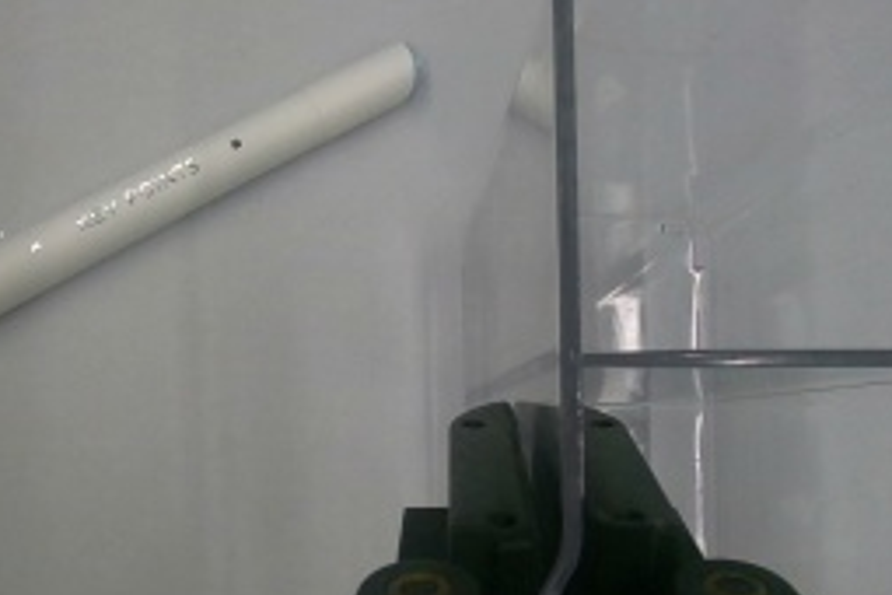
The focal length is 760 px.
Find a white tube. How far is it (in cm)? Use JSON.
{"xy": [110, 215], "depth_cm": 16.9}
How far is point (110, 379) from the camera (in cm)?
17.5
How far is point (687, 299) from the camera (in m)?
0.21
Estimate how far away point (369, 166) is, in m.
0.19
